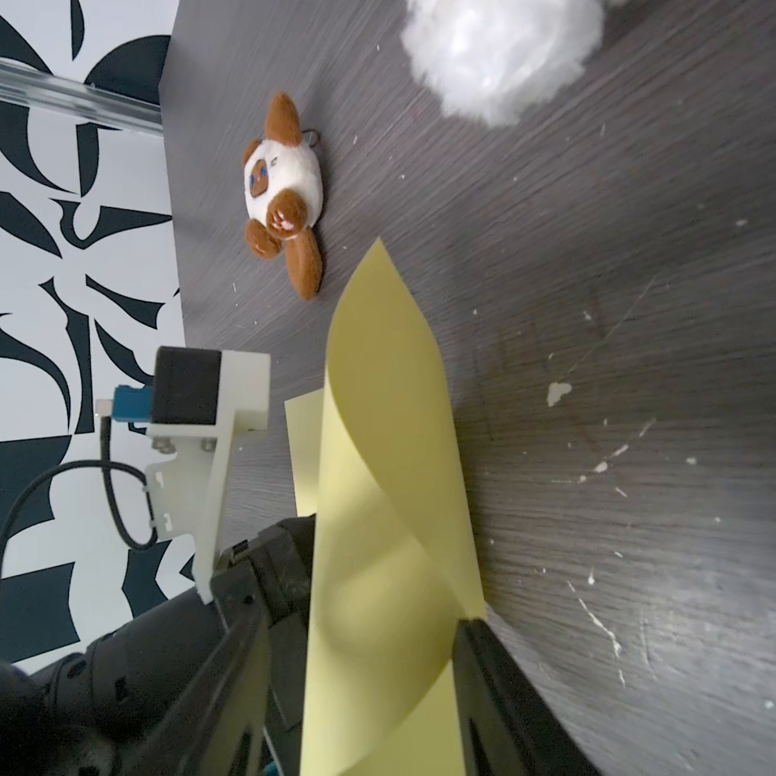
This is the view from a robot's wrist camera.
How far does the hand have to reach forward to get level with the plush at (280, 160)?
About 23.8 centimeters.

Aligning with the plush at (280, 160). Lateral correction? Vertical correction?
Go 5.9 centimeters to the left and 8.7 centimeters up.

